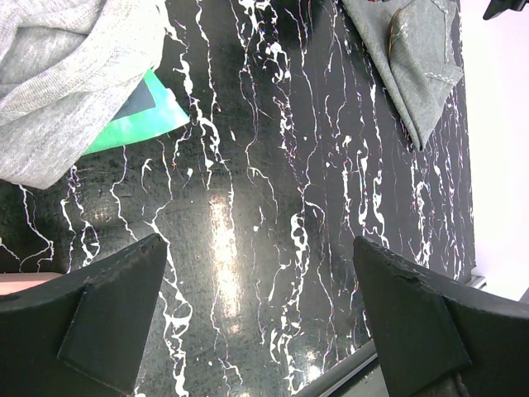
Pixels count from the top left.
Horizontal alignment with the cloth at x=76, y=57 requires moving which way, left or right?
Left.

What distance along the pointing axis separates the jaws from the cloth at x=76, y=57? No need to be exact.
Roughly 9 centimeters.

